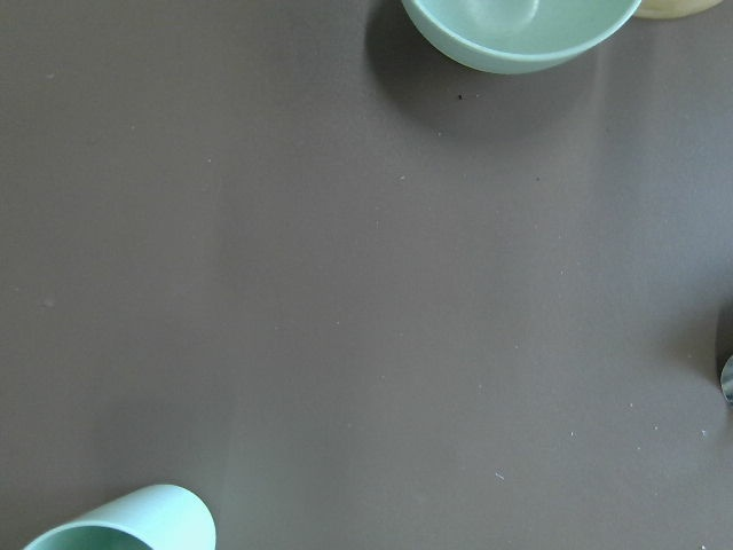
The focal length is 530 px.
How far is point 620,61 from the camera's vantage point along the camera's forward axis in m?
0.313

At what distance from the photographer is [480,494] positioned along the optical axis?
0.959ft

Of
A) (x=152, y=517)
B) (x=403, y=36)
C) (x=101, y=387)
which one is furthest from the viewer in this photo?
(x=403, y=36)

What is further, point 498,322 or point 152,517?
point 498,322

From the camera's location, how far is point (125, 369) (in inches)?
11.45

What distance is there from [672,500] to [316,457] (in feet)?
0.658

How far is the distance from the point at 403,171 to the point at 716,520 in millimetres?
264

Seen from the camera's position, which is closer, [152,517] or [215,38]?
[152,517]

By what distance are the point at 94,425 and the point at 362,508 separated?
15.3 cm

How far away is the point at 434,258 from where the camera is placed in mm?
301

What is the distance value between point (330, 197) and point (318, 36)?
0.313 ft

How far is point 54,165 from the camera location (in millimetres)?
298

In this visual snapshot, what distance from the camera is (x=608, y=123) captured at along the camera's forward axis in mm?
310

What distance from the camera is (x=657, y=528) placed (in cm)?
29.4

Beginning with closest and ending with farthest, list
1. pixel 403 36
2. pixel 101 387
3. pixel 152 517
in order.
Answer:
pixel 152 517 → pixel 101 387 → pixel 403 36

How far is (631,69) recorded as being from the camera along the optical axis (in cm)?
31.3

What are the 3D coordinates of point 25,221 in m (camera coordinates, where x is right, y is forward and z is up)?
(-0.191, 0.295, 0.029)

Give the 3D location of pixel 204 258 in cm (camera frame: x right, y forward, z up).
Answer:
(-9.2, 29.7, 0.8)

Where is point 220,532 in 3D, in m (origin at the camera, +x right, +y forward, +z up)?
(-0.080, 0.286, -0.140)

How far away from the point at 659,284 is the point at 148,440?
0.299 m

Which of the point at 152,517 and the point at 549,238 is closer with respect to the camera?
the point at 152,517

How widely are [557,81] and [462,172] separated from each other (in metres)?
0.079

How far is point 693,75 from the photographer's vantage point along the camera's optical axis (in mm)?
314
